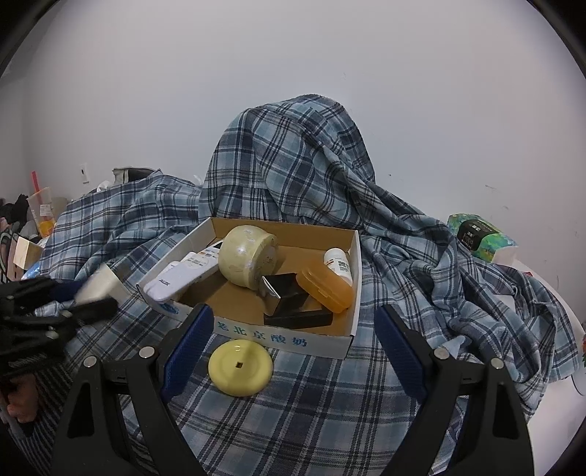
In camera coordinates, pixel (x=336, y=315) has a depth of 23 centimetres.
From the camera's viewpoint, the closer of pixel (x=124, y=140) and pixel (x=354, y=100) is pixel (x=354, y=100).
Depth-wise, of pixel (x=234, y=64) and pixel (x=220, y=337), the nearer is pixel (x=220, y=337).
